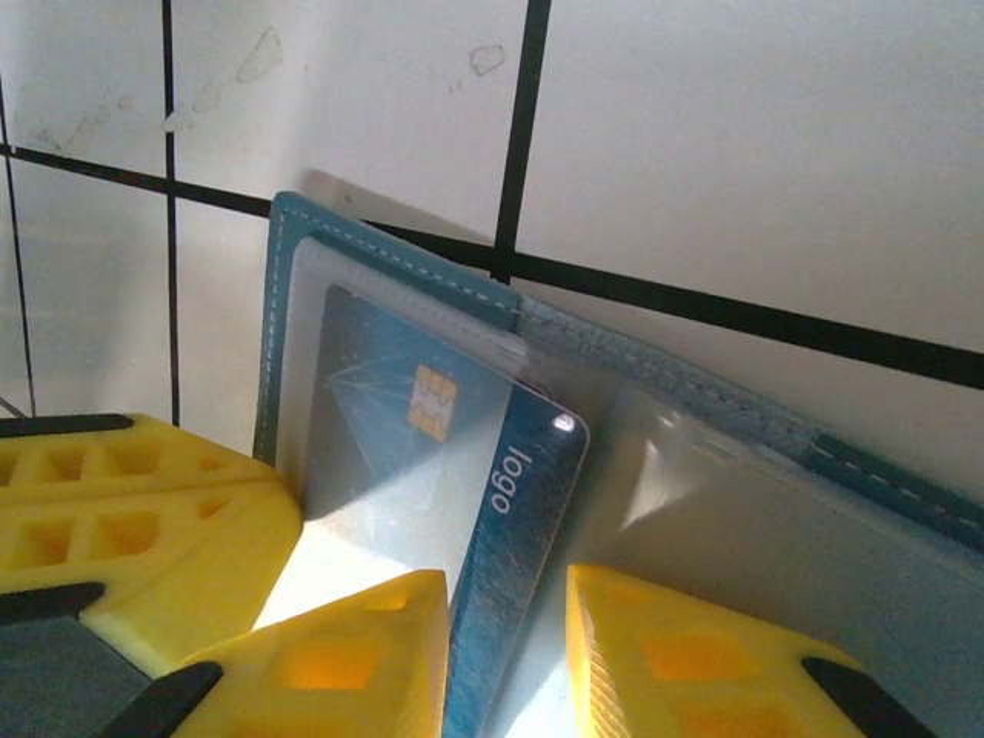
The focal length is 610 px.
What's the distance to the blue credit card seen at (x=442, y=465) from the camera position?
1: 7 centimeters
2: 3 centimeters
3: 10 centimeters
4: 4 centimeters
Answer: 3
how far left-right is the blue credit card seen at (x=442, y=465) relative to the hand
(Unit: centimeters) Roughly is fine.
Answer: Left 1 centimeter.
